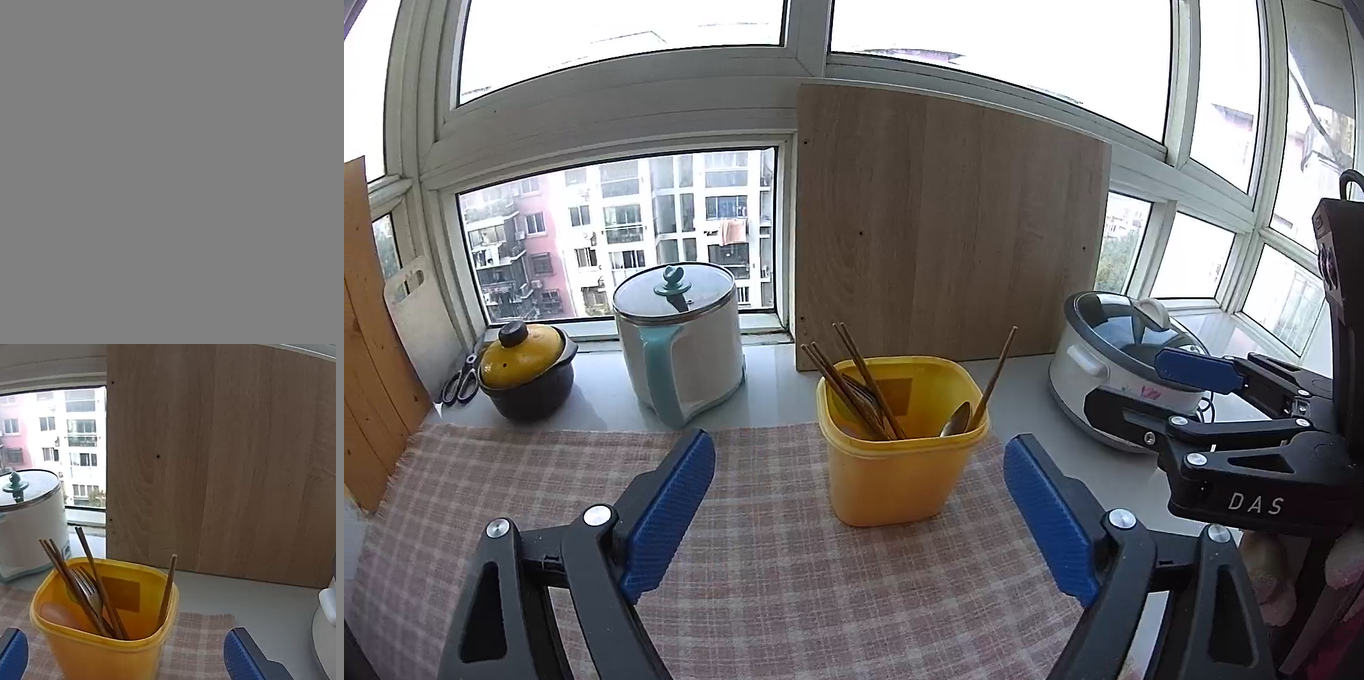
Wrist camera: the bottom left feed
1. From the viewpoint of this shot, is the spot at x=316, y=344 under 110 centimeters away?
yes
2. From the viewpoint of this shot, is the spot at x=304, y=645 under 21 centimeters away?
no
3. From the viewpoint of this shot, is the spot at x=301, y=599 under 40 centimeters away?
no
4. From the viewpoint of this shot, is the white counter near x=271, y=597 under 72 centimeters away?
yes
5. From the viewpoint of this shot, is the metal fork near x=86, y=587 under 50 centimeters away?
yes
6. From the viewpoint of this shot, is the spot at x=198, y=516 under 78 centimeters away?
yes
